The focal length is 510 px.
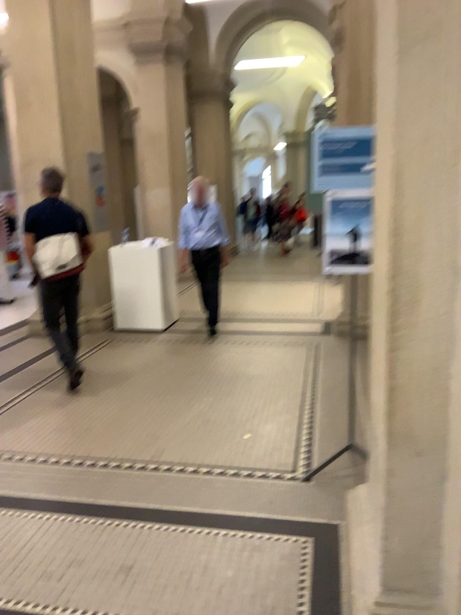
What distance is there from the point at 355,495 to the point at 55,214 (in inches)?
124

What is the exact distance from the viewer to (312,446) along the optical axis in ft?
10.1

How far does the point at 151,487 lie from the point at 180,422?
2.70 feet

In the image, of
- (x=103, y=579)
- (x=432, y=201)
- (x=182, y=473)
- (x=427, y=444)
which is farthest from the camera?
(x=182, y=473)

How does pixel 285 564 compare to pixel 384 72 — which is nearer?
pixel 384 72

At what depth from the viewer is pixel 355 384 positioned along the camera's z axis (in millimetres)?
4004

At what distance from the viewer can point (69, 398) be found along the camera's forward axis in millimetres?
3986

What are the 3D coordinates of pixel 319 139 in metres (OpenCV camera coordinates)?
(0.44, -0.83, 2.56)

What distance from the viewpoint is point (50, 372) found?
4562mm

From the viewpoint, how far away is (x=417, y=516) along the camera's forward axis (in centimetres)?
153

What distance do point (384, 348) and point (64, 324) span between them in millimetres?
3260

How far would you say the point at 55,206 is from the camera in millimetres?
4129

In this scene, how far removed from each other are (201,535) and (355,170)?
188 centimetres

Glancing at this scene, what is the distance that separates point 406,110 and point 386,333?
24.6 inches

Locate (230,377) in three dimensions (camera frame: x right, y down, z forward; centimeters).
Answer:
(-1, 61, 438)

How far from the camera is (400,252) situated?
1.40 meters

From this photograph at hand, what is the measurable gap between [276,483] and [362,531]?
888 millimetres

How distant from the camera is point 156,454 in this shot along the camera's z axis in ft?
10.1

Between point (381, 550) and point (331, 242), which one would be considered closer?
point (381, 550)

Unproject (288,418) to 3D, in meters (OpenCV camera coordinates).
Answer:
(0.39, 0.77, 3.52)

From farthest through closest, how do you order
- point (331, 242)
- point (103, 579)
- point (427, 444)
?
1. point (331, 242)
2. point (103, 579)
3. point (427, 444)

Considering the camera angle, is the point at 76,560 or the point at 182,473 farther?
the point at 182,473

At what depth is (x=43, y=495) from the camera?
8.82 feet
